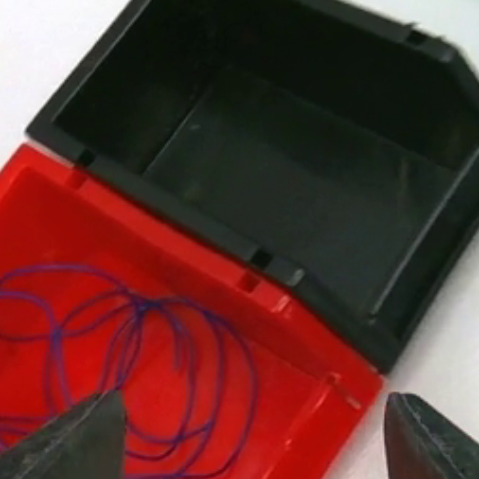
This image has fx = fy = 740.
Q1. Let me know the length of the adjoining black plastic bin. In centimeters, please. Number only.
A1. 17.8

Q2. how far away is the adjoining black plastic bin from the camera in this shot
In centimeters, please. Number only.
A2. 37.4

